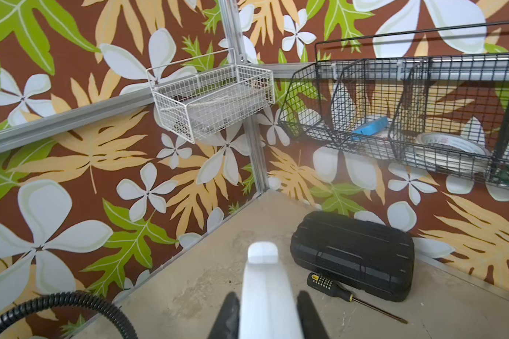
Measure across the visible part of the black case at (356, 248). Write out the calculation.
Actual size ≈ 14.1 cm
Endpoints: (343, 283), (367, 221)
Size in pixels = √((367 - 343)² + (283 - 221)²) = 66 px
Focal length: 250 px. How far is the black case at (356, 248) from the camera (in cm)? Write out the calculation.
Distance from the camera = focal length × actual size / size in pixels = 250 × 14.1 / 66 = 53.4 cm
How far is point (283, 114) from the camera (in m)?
0.720
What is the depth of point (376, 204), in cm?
62.5
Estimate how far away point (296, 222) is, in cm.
72.4
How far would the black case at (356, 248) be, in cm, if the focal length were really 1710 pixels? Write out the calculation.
Distance from the camera = focal length × actual size / size in pixels = 1710 × 14.1 / 66 = 365.3 cm
